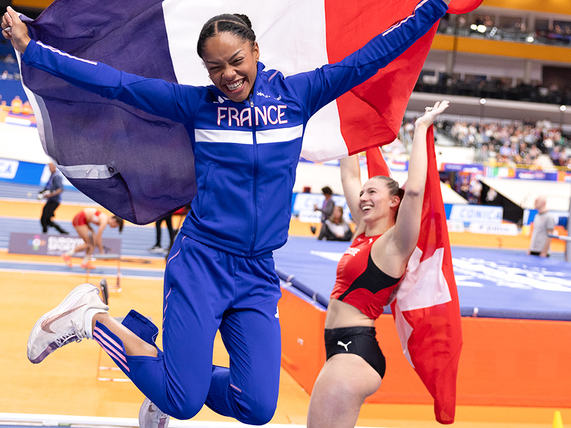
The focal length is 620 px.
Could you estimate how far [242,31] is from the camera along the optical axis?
242 cm

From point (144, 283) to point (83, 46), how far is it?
21.2 ft

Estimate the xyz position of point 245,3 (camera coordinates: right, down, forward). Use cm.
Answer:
(-24, -122, 358)

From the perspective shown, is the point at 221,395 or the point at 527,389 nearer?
the point at 221,395

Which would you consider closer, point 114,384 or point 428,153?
point 428,153

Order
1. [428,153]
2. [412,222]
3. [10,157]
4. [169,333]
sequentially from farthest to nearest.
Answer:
[10,157]
[428,153]
[412,222]
[169,333]

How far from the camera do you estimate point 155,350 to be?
269 cm

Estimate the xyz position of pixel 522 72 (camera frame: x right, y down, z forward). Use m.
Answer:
(14.10, -8.43, 38.03)

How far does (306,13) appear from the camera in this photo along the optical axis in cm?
364

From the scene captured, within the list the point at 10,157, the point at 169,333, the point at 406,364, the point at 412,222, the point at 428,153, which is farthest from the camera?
the point at 10,157

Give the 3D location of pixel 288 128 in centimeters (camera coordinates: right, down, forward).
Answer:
(1, -36, 263)

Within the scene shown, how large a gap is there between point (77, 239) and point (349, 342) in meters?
8.53

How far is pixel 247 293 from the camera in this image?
2597mm

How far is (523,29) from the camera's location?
37.5 metres

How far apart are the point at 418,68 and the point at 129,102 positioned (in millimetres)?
1663

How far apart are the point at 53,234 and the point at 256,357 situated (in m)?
9.45

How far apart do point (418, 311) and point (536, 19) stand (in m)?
39.1

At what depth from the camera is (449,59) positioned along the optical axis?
1420 inches

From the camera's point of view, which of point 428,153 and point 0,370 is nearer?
point 428,153

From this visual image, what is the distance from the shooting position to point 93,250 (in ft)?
33.0

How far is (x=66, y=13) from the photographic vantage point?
10.1 feet

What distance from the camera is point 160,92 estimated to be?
255 cm

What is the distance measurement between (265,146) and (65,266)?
8471mm
